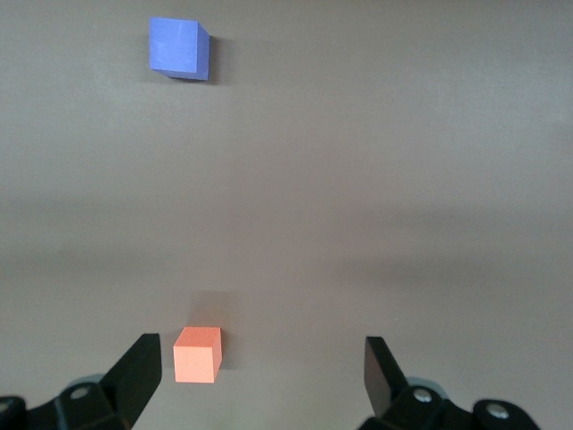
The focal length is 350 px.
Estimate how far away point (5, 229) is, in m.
0.543
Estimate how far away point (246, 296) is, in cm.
56.6
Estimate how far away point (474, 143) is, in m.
0.507
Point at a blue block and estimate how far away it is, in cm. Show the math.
Pixel: (177, 40)
Opposite edges: (149, 47), (208, 50)
Span in pixels = √((208 - 149)² + (50 - 47)²) = 59 px
Physical span ≈ 7.4 cm
Distance from the camera = focal length × physical span / span in pixels = 350 × 7.4 / 59 = 43.9 cm
